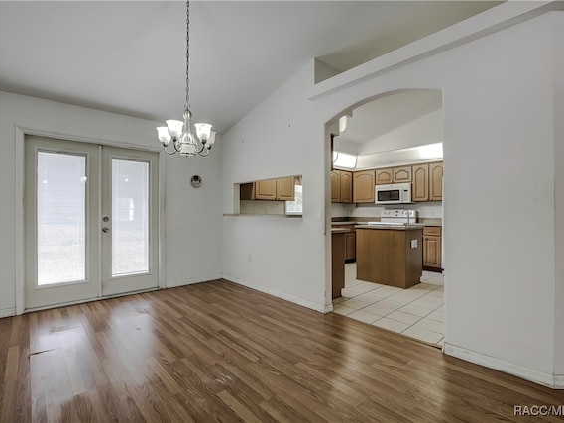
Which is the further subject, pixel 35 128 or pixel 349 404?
pixel 35 128

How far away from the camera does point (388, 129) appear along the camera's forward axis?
19.3ft

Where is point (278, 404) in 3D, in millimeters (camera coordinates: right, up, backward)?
(-28, -1196, -1705)

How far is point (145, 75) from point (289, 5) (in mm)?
1794

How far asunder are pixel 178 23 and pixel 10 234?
117 inches

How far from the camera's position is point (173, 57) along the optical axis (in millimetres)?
2923

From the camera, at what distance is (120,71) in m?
2.98

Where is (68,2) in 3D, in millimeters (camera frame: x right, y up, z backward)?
(-1702, 1668, -2124)

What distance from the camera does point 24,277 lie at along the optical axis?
3121mm

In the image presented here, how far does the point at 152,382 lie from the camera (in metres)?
1.89

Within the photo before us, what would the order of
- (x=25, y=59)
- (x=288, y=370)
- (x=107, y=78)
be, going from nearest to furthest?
(x=288, y=370) → (x=25, y=59) → (x=107, y=78)

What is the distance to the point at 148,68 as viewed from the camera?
119 inches

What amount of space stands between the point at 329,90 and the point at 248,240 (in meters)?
2.46

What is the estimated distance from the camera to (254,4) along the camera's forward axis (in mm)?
2443

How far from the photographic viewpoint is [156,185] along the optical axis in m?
4.17

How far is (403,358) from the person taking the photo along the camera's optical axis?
2277mm

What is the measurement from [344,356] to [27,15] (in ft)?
12.5

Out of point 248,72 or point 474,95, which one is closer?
point 474,95

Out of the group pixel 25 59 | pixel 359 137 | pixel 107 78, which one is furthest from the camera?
pixel 359 137

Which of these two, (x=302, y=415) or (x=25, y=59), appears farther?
(x=25, y=59)

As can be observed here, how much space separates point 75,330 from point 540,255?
4048 mm

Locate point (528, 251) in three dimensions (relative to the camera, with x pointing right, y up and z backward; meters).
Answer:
(1.73, -0.28, -2.01)

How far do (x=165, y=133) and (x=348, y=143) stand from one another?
4.82 m
